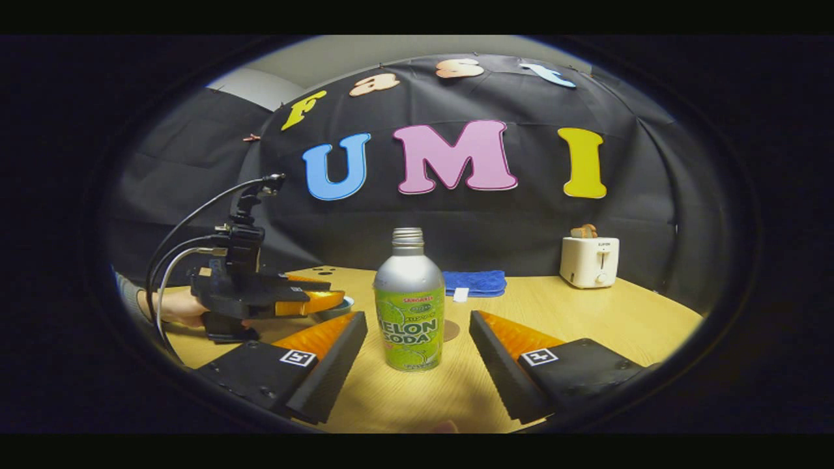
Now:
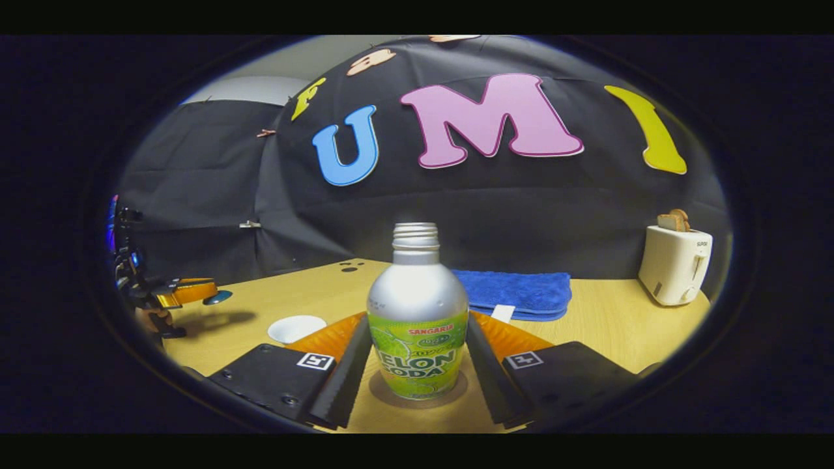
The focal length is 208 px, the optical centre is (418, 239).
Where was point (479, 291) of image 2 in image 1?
hidden
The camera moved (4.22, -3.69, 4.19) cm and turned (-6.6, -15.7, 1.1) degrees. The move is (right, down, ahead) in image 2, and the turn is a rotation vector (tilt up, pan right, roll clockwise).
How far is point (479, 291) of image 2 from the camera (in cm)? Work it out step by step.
Match in image 1: hidden, so can't triangulate
Depth by eye: about 38.4 cm
